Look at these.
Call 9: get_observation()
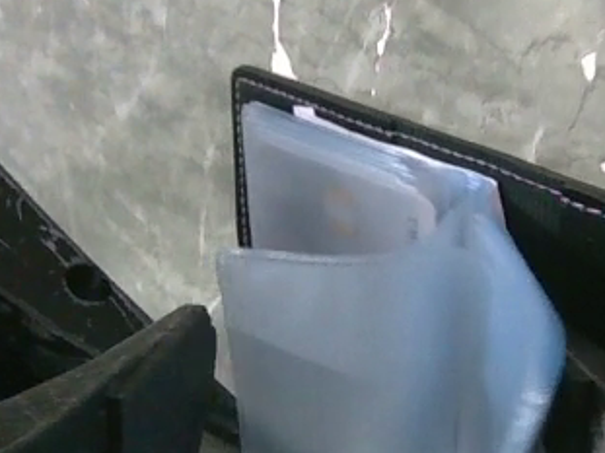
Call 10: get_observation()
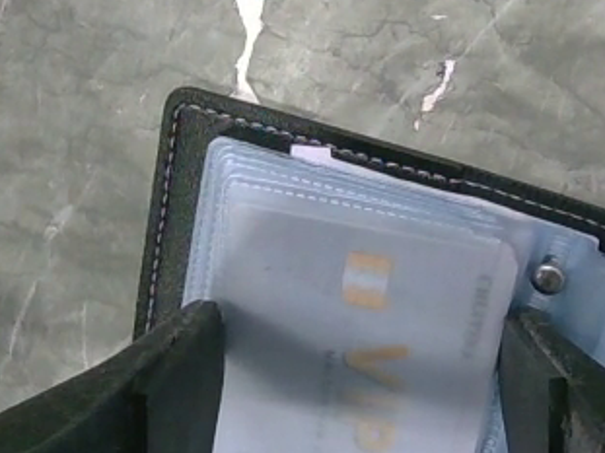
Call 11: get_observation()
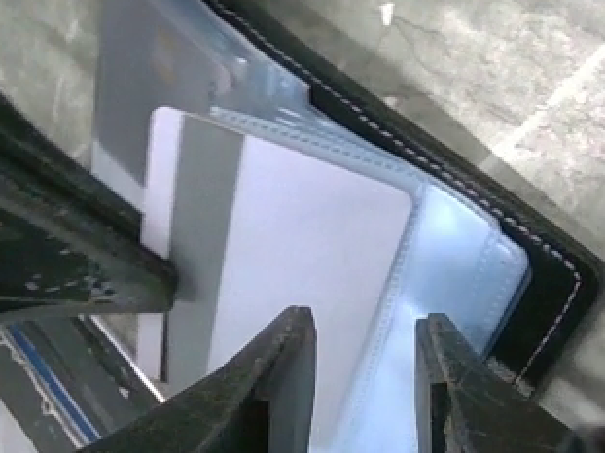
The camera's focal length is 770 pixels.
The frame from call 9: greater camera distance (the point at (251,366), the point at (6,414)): The point at (251,366)
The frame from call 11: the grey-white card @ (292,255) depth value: 0.167 m
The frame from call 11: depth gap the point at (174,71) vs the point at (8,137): 0.025 m
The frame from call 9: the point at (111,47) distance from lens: 0.259 m
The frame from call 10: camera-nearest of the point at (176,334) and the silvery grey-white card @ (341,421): The point at (176,334)
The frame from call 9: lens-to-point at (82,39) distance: 0.274 m
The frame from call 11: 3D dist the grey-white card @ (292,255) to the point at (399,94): 0.041 m
